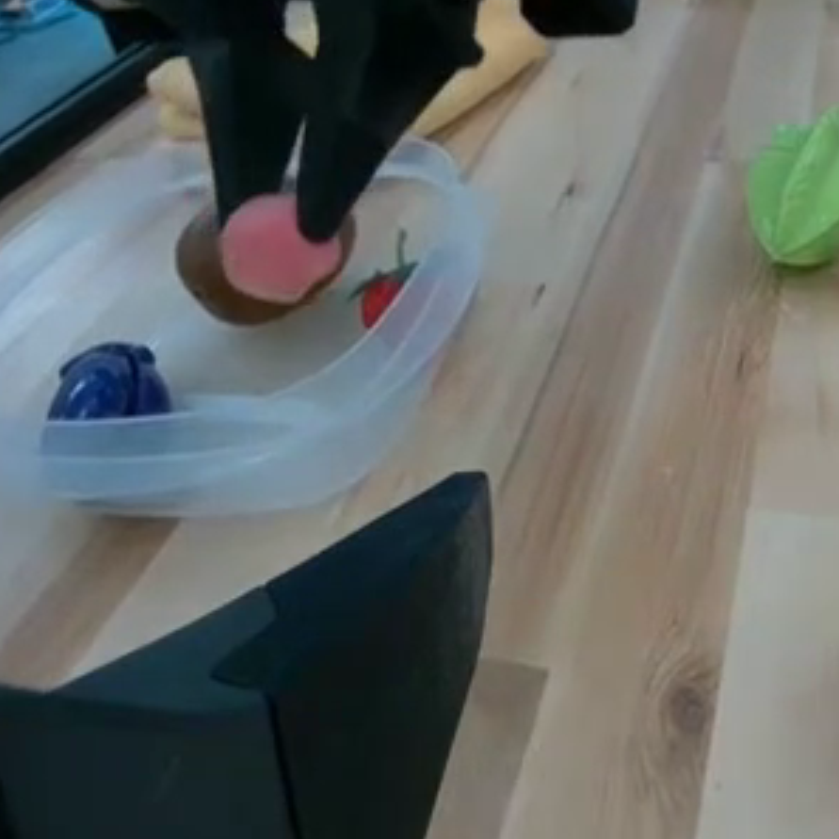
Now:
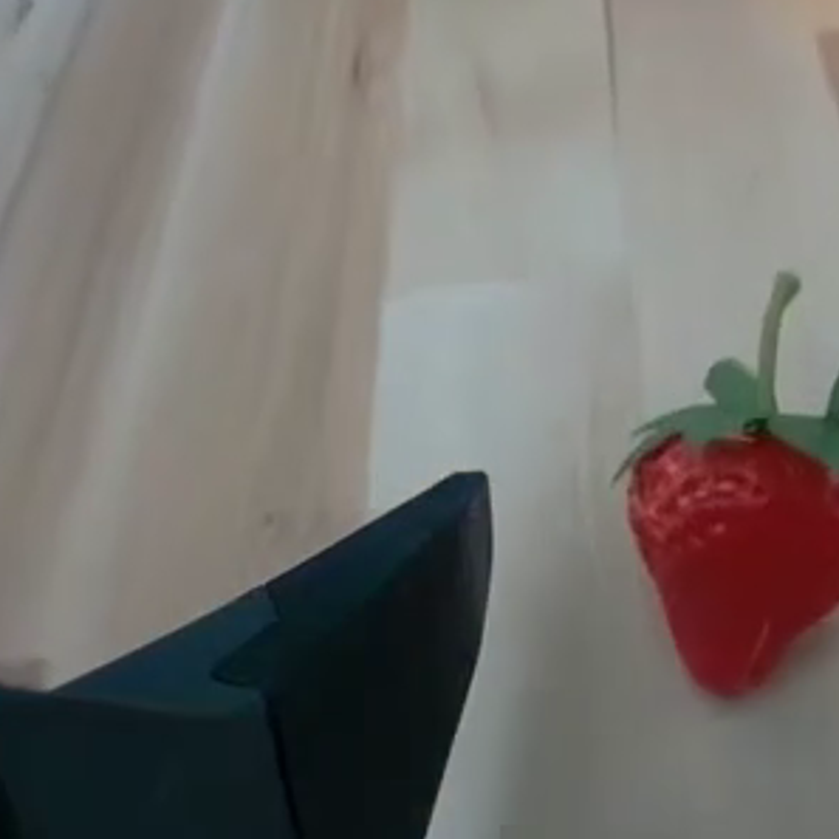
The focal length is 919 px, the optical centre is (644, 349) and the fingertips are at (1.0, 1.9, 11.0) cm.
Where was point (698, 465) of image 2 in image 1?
out of view
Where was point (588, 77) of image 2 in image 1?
out of view
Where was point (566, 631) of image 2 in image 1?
out of view
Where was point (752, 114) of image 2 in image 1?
out of view
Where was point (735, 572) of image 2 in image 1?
out of view
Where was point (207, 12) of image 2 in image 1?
[650, 313]
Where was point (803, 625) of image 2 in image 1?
out of view
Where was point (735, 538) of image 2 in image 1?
out of view
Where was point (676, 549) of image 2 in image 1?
out of view
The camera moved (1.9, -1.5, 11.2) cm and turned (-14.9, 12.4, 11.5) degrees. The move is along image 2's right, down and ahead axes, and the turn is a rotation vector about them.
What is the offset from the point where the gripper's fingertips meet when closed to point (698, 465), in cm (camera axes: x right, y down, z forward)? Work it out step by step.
Same point in image 1: out of view, so can't triangulate
Estimated depth: about 10.8 cm
Right of the camera = (x - centre x) * depth / focal length = (698 - 644) * 10.8 / 919 = 0.6 cm
Down from the camera = (y - centre y) * depth / focal length = (465 - 349) * 10.8 / 919 = 1.4 cm
Offset = (right, down, depth) - fingertips = (0.6, 1.4, 10.8) - (1.0, 1.9, 11.0) = (-0.4, -0.5, -0.2) cm
Between the fingers? yes
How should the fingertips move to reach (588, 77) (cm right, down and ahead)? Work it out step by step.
Same point in image 1: out of view, so can't triangulate
Estimated depth: about 18.9 cm
Right of the camera = (x - centre x) * depth / focal length = (588 - 644) * 18.9 / 919 = -1.2 cm
Down from the camera = (y - centre y) * depth / focal length = (77 - 349) * 18.9 / 919 = -5.6 cm
Offset = (right, down, depth) - fingertips = (-1.2, -5.6, 18.9) - (1.0, 1.9, 11.0) = (-2.2, -7.5, 7.9) cm
Between the fingers? no
